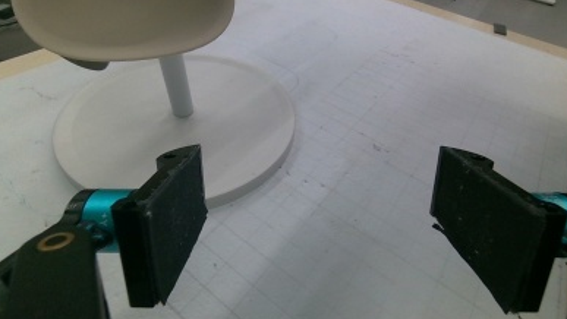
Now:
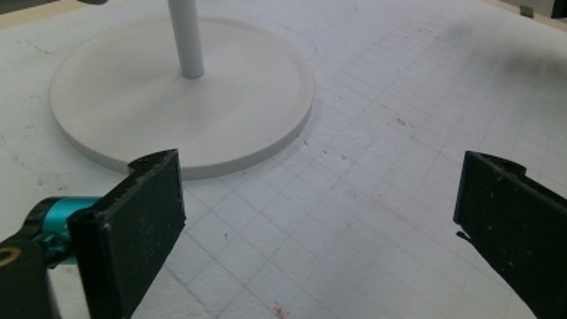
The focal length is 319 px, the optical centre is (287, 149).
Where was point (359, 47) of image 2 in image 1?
[339, 76]
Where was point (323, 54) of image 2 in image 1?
[304, 85]
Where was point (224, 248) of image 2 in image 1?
[214, 276]
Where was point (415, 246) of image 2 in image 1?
[387, 267]
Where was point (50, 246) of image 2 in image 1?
on the gripper
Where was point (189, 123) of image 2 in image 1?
hidden
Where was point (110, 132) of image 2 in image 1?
[109, 173]
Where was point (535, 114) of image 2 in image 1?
[503, 133]
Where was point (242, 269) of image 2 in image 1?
[230, 296]
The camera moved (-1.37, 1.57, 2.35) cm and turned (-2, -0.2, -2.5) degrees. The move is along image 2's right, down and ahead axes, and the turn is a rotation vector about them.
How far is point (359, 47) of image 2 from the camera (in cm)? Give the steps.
In image 1: (339, 76)
Lens distortion: small
Corrected for the turn = (339, 76) rotated by (2, 0.2, 2.5) degrees = (344, 67)
Disparity in y = 67 − 47 = 20 px
Pixels from centre = 67 − 149 = -82 px
Depth = (focal length × move down − pixels from centre × move ahead) ÷ disparity = (319 × 1.57 − (-82) × 2.35) ÷ 20 = (500.83 − (-192.7)) ÷ 20 = 693.53 ÷ 20 = 34.7 cm
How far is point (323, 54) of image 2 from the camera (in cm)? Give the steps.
In image 1: (304, 85)
Lens distortion: small
Corrected for the turn = (304, 85) rotated by (2, 0.2, 2.5) degrees = (308, 74)
Disparity in y = 74 − 54 = 20 px
Pixels from centre = 74 − 149 = -75 px
Depth = (focal length × move down − pixels from centre × move ahead) ÷ disparity = (319 × 1.57 − (-75) × 2.35) ÷ 20 = (500.83 − (-176.25)) ÷ 20 = 677.08 ÷ 20 = 33.9 cm
